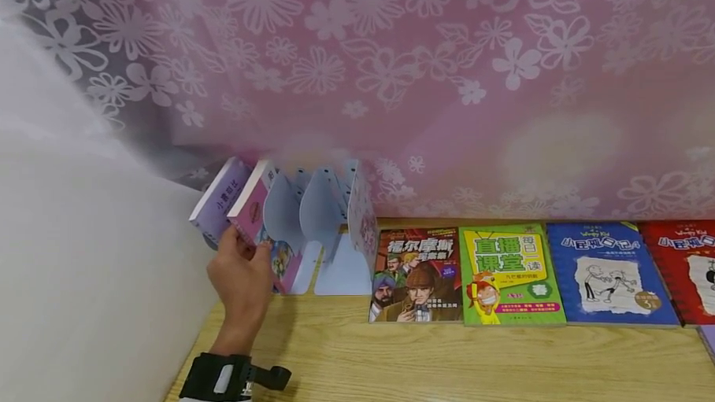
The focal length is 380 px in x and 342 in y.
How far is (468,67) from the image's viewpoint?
0.451 meters

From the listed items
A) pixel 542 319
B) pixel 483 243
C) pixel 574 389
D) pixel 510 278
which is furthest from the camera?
pixel 483 243

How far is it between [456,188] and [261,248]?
30.6 cm

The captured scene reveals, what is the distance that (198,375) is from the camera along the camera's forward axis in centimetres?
44.0

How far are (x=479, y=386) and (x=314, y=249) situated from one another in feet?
1.221

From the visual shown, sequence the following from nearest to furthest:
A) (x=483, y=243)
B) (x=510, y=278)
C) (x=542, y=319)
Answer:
(x=542, y=319)
(x=510, y=278)
(x=483, y=243)

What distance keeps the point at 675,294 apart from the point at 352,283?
488mm

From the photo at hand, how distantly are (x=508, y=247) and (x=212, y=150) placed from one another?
0.509 m

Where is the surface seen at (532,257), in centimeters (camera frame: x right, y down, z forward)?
(28.7, 10.3, 58.8)

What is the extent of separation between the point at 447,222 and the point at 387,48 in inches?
14.47

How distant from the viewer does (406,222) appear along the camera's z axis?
0.711 m

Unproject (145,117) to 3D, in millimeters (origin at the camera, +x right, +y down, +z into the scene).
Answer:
(-263, -115, 523)

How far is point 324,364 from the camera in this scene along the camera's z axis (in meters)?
0.540

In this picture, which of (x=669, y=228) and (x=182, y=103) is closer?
(x=182, y=103)

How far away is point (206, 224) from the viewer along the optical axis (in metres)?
0.542

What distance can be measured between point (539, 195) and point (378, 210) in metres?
0.275

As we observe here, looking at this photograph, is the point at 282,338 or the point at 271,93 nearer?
the point at 271,93

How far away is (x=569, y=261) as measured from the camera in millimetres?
569

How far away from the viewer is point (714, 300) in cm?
46.9

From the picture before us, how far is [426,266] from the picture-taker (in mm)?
625

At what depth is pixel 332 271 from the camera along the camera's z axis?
2.177 feet

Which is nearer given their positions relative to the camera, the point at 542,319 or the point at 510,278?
the point at 542,319

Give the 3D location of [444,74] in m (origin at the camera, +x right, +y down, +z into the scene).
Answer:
(0.105, -0.170, 0.460)
